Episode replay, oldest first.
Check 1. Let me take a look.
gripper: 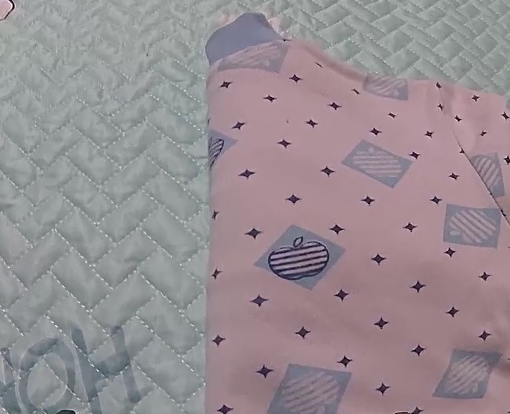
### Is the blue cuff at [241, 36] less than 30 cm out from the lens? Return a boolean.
true

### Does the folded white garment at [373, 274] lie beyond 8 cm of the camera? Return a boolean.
true

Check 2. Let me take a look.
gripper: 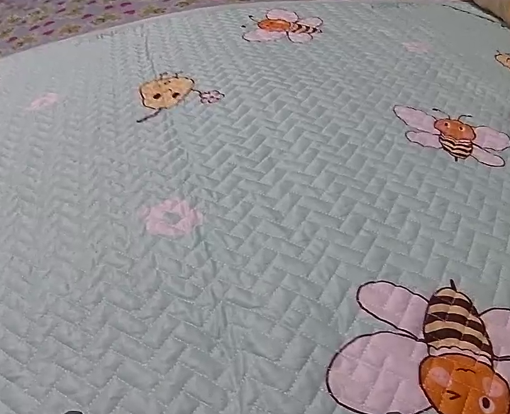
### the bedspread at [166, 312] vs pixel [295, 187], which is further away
pixel [295, 187]

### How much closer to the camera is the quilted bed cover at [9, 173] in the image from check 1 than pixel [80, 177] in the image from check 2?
22.9 cm

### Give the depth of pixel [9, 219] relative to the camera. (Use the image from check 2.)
~41.7 cm

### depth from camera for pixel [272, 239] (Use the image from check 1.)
~19.1 cm

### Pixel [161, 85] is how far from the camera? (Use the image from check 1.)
~27.0 cm

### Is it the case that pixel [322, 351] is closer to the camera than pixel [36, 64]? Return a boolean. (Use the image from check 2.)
true

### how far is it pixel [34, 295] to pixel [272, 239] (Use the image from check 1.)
~11.5 cm

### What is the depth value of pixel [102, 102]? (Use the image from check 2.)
~59.4 cm

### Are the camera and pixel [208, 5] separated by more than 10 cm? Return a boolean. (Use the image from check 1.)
true

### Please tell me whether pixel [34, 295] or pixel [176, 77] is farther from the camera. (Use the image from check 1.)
pixel [176, 77]

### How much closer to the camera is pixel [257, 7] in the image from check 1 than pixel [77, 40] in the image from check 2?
51.1 cm

